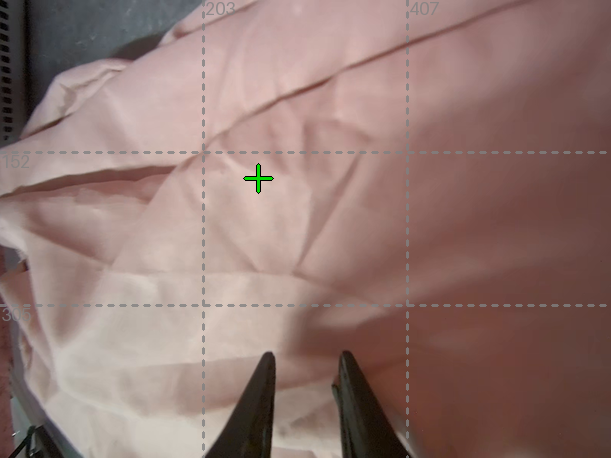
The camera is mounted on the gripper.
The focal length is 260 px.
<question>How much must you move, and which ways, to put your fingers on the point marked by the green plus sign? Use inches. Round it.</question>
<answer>Left by 1 inch, up by 2 inches, forward by 1 inch</answer>
